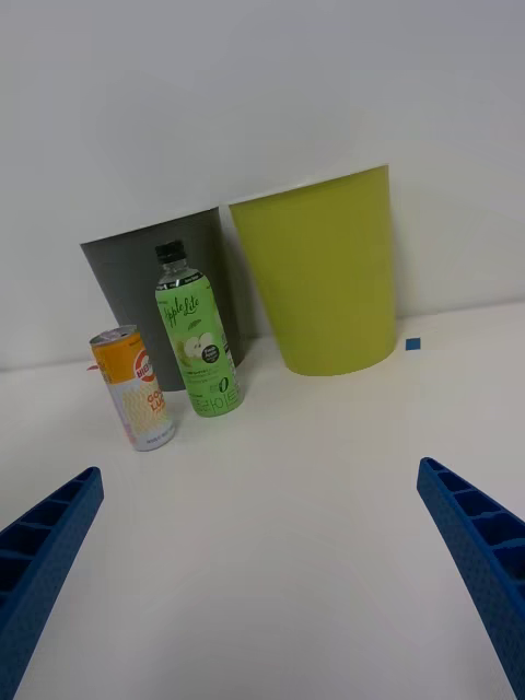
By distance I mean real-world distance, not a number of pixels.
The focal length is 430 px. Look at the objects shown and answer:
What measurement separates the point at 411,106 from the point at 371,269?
22.7cm

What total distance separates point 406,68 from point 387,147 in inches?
3.49

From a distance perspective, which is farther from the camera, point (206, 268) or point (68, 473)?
point (206, 268)

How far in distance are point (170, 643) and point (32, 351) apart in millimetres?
745

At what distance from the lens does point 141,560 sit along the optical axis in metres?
0.329

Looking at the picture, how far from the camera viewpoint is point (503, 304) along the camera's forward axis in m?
0.614

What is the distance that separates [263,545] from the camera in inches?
12.32

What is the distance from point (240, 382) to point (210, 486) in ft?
0.697

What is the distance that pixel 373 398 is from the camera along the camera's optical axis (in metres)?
0.464

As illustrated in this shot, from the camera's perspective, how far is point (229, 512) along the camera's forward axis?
35.5 centimetres

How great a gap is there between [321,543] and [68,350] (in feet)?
2.283

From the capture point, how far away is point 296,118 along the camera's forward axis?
1.870 ft

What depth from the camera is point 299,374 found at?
565 mm

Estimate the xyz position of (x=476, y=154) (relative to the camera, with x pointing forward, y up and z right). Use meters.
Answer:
(0.543, 0.251, 0.275)

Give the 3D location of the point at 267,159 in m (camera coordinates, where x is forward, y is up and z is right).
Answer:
(0.602, 0.270, 0.009)

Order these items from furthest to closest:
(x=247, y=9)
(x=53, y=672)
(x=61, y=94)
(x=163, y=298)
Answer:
(x=61, y=94), (x=247, y=9), (x=163, y=298), (x=53, y=672)

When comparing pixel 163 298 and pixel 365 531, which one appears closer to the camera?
pixel 365 531

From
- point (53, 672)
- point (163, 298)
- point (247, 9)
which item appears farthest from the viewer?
point (247, 9)

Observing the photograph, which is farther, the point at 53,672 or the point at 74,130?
the point at 74,130

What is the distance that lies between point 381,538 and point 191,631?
13.6 centimetres

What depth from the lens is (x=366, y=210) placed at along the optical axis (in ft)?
1.521

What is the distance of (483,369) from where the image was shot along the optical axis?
46.3 cm

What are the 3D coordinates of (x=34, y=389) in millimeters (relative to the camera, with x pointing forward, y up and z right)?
(776, -71, -412)
